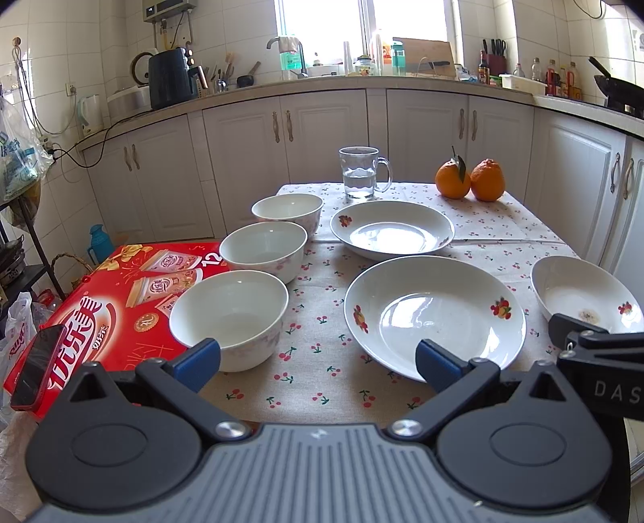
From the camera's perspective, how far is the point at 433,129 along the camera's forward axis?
1175mm

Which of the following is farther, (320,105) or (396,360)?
(320,105)

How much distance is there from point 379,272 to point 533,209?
1.39 metres

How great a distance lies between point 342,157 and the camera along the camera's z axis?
56.7cm

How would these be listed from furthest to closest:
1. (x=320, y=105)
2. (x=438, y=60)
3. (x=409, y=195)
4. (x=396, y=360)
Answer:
(x=438, y=60) → (x=320, y=105) → (x=409, y=195) → (x=396, y=360)

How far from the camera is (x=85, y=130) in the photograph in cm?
120.1

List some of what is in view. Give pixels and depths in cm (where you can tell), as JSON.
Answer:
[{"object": "red carton", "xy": [101, 310], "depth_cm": 39.3}, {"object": "phone", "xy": [38, 368]}]

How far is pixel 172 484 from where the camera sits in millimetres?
37

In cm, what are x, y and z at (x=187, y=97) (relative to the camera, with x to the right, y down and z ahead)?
(-64.6, -85.1, 119.3)

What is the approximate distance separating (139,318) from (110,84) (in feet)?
6.47

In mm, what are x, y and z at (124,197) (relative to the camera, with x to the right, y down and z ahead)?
(-1137, -430, 1453)

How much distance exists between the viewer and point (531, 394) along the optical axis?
66 millimetres

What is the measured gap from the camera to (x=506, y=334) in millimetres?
245

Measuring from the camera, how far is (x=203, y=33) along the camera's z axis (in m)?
1.31

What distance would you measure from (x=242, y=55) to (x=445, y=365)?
6.306ft

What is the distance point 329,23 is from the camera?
1.36 m

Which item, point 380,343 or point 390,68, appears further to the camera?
point 390,68

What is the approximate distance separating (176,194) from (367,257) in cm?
138.5
